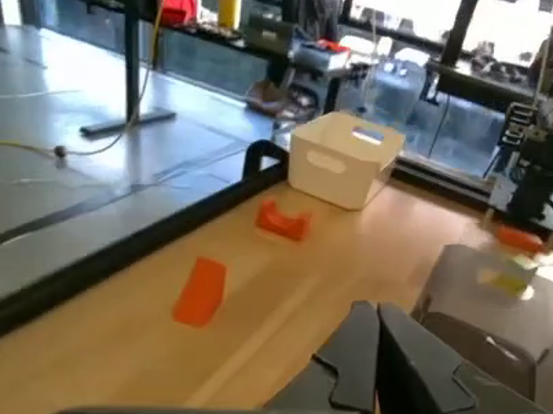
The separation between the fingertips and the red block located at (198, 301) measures 32 cm.
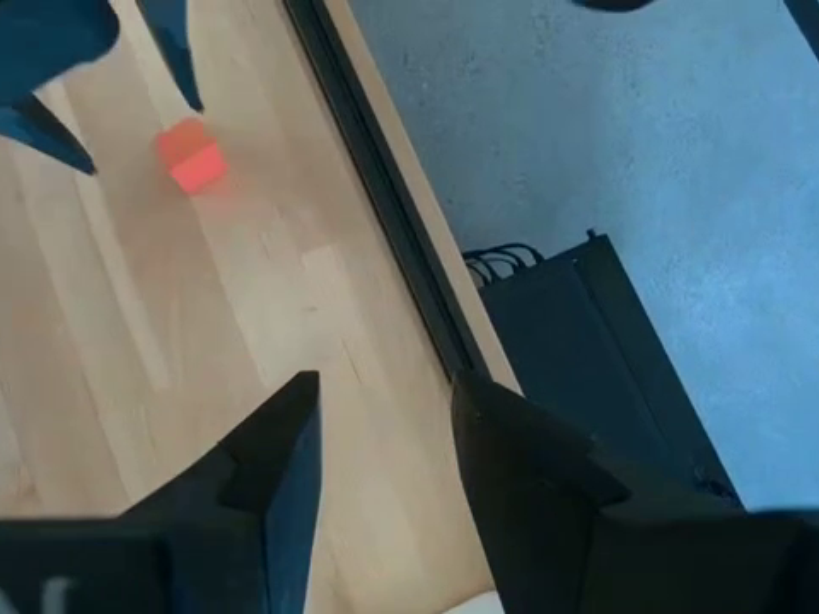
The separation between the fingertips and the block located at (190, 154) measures 24 cm.
